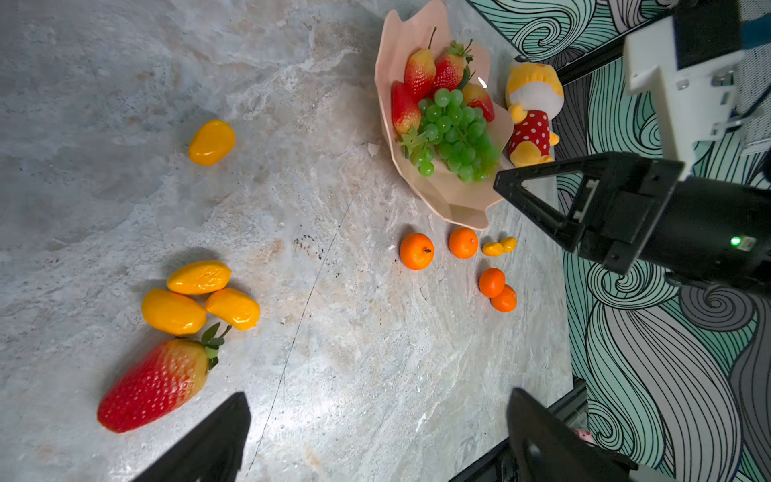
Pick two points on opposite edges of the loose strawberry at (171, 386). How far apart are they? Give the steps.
Real size ≈ 3.7 cm
Opposite edges: (147, 355), (185, 403)
Apparent size = √((185 - 147)² + (403 - 355)²) = 61 px
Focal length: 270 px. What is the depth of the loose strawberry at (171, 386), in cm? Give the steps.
Depth = focal length · real size / apparent size = 270 · 3.7 / 61 = 16.4 cm
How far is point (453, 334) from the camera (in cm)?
38.4
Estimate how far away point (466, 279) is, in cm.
41.3
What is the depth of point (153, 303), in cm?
17.9
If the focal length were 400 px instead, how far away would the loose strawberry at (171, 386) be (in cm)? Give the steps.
Depth = focal length · real size / apparent size = 400 · 3.7 / 61 = 24.3 cm
